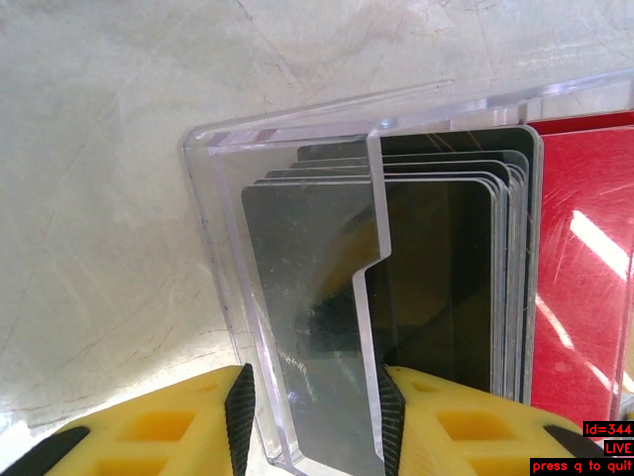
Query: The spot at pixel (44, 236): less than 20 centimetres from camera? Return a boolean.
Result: True
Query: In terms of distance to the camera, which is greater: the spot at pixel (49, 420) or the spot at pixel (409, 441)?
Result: Probably the spot at pixel (49, 420).
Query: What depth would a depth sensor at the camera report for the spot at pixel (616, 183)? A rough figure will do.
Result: It's about 8 centimetres away.
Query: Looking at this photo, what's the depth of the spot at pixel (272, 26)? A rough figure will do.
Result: The camera is 10 centimetres from the spot at pixel (272, 26).
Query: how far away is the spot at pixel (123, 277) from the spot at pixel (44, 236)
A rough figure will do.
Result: 2 centimetres
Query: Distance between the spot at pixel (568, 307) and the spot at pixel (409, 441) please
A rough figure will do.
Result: It comes to 6 centimetres.
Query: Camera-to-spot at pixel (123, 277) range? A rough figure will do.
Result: The spot at pixel (123, 277) sits about 9 centimetres away.
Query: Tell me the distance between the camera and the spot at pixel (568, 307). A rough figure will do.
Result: The depth is 9 centimetres.
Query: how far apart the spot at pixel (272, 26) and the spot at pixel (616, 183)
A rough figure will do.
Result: 9 centimetres
